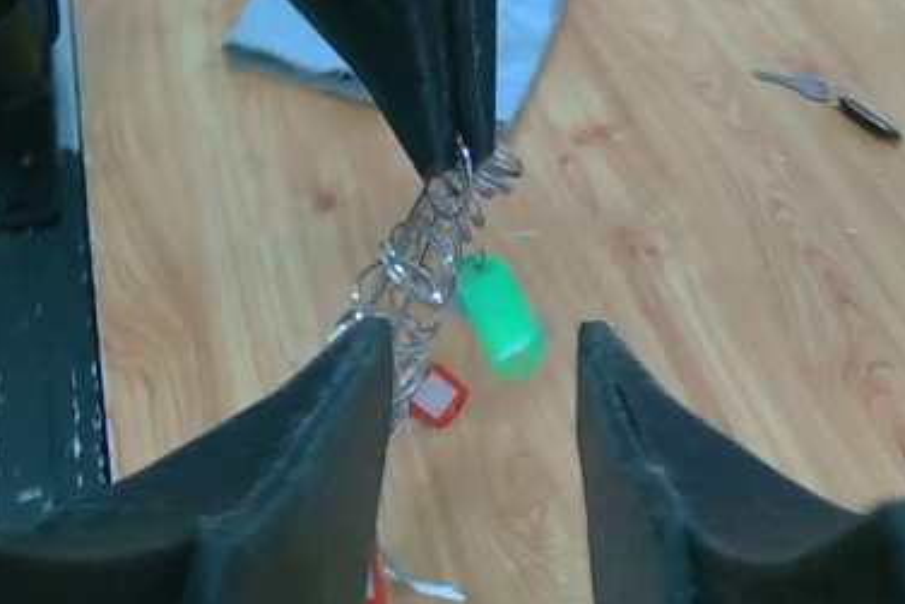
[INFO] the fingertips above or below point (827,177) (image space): Below.
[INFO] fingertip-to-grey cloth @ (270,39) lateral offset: Left 14.0cm.
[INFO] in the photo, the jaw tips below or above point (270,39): Below.
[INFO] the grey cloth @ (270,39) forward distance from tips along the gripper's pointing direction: 35.1cm.
